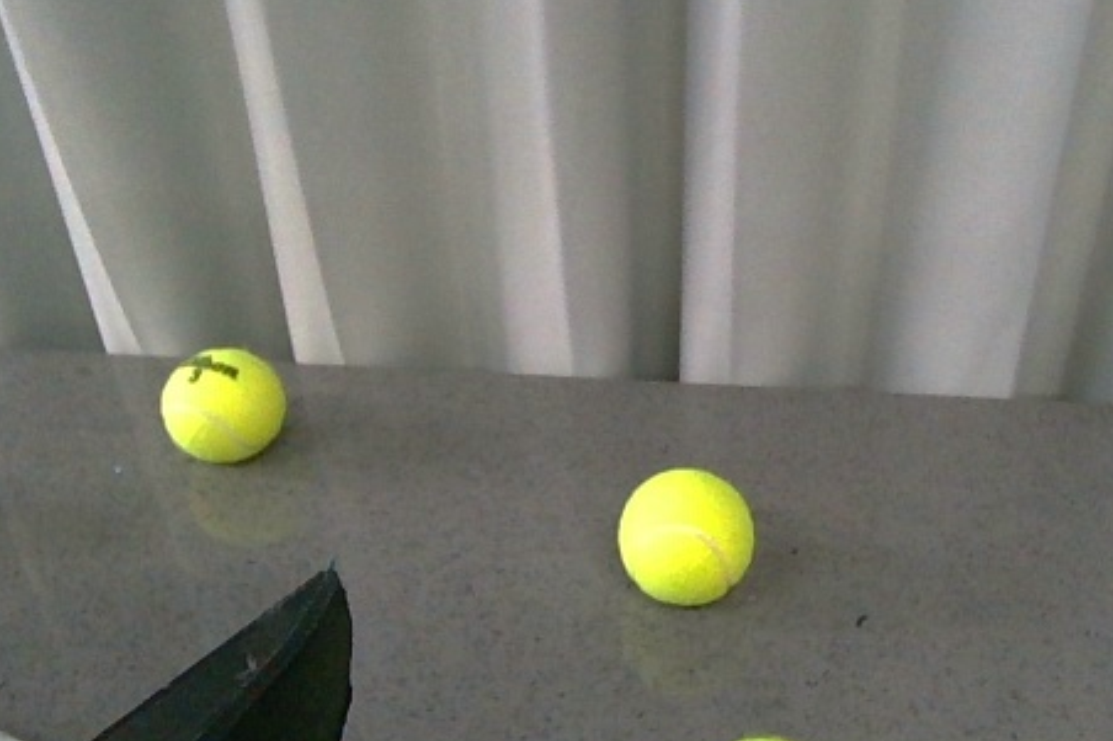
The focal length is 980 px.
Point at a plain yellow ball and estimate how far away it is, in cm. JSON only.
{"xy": [222, 404], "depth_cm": 56.6}
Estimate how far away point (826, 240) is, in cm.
65.0
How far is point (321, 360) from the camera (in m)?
0.713
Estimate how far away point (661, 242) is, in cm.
67.2
